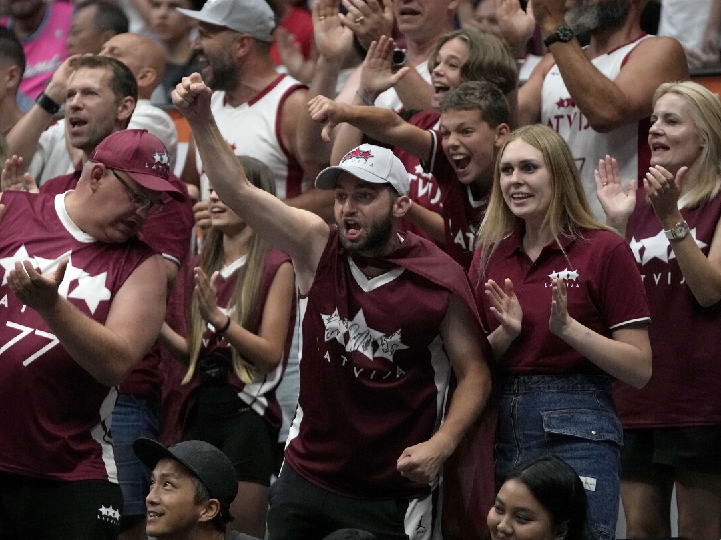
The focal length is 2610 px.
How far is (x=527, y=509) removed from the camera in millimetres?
8252

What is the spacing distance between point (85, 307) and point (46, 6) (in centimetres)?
952

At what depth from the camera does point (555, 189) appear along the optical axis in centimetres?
914

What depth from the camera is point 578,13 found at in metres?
12.5

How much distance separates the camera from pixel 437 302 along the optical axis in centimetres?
868

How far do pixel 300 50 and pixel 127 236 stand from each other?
22.6 feet

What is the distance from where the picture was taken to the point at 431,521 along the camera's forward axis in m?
8.90

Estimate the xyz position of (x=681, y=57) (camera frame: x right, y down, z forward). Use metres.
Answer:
(1.46, -0.96, 11.82)

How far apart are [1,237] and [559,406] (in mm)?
2107

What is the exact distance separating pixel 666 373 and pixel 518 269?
3.80 ft

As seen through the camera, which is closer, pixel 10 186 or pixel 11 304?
pixel 11 304

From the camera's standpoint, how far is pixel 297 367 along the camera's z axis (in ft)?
39.3

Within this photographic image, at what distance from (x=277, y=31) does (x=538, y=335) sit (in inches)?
305

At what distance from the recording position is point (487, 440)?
8816 mm

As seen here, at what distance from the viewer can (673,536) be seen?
35.7 ft

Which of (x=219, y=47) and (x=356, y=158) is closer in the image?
(x=356, y=158)

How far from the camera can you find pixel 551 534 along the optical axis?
27.2 feet

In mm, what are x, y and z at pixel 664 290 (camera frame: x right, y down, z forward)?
(1184, 79, 10166)

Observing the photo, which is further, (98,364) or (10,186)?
(10,186)

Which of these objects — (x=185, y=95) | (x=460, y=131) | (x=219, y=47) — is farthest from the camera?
(x=219, y=47)

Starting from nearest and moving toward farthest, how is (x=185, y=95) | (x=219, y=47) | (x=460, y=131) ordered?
1. (x=185, y=95)
2. (x=460, y=131)
3. (x=219, y=47)

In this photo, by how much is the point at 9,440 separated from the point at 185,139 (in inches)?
267

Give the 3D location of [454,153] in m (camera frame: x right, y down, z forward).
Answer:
(0.37, -0.46, 10.30)
